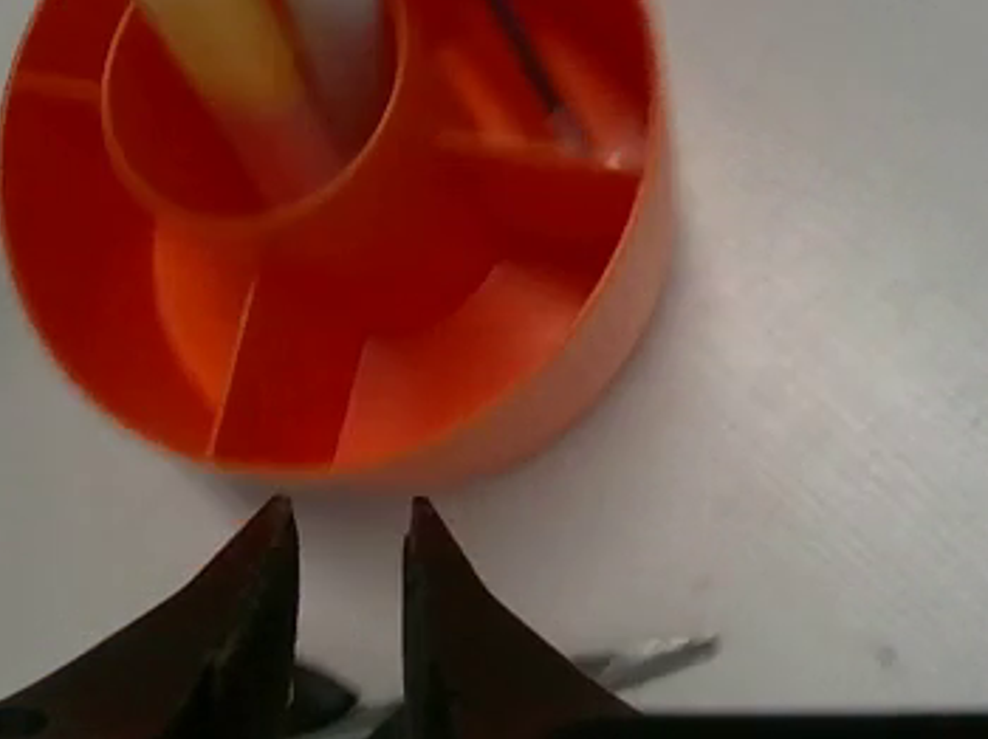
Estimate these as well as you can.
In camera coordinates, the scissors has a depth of 11.8in.
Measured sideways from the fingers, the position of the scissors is 0.3in left.
